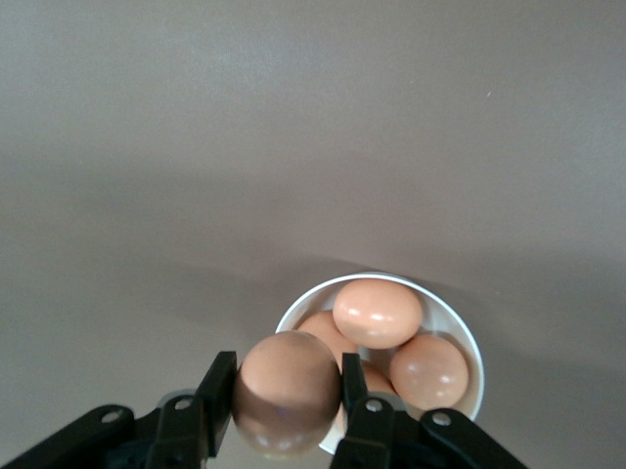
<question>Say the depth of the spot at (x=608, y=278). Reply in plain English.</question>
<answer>22.3 centimetres from the camera.</answer>
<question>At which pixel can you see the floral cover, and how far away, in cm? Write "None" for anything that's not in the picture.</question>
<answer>None</answer>
